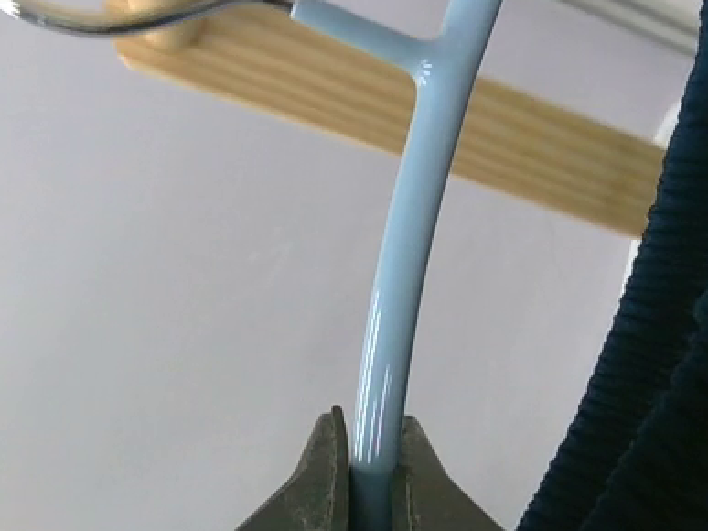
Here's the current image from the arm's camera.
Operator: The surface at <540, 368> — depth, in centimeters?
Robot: ~75.9 centimeters
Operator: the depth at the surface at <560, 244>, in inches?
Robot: ~29.4 inches
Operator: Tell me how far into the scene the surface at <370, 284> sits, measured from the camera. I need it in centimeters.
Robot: ~71.3 centimeters
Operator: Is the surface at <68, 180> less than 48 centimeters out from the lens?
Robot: no
